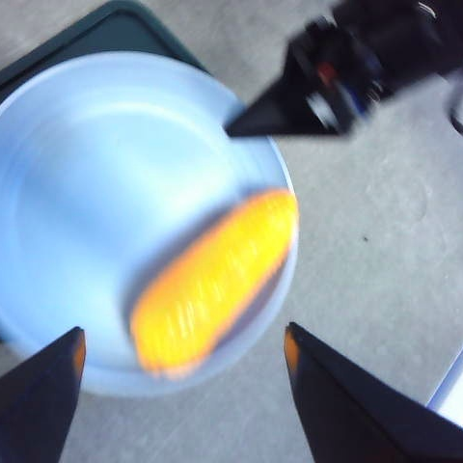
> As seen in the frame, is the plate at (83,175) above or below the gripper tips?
Above.
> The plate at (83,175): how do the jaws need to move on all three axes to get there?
7.1 cm to the left, 0.3 cm up, 18.7 cm forward.
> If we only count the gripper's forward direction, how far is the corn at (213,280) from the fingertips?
13.5 cm.
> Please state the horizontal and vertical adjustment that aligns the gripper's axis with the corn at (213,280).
1.5 cm to the right, 5.0 cm down.
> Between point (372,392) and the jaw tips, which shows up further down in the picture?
Point (372,392).
